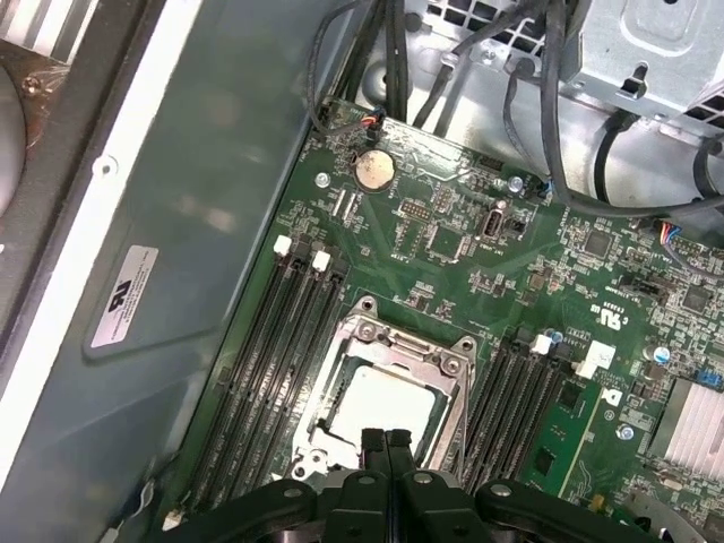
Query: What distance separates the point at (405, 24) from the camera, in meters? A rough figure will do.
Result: ~0.25 meters
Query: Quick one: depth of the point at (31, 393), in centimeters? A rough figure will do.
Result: ~9 centimeters
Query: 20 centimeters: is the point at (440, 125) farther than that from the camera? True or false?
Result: True
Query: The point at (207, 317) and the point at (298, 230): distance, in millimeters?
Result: ~65 millimeters
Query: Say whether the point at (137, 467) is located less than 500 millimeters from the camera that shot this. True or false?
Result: True
